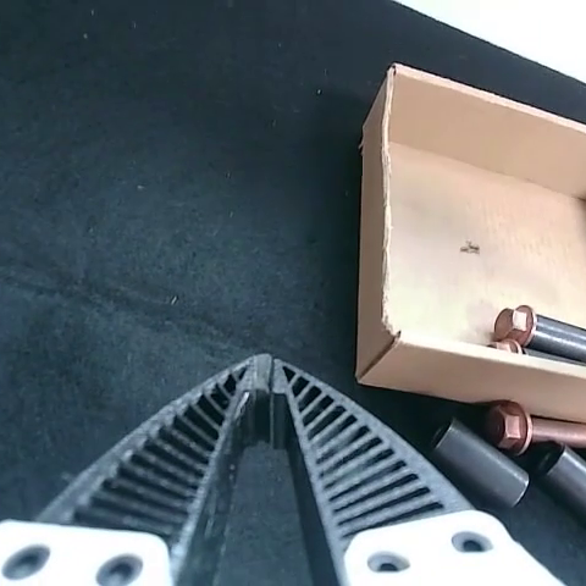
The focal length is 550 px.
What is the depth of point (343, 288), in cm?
31.8
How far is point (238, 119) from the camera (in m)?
0.392
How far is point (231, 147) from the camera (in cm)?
36.9
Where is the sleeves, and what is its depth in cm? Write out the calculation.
Pixel: (481, 462)
Endpoints: (437, 436), (520, 498)
Size in pixels = √((520 - 437)² + (498 - 436)²) = 104 px
Physical size ≈ 4.8 cm
Depth = focal length · physical size / size in pixels = 550 · 4.8 / 104 = 25.4 cm
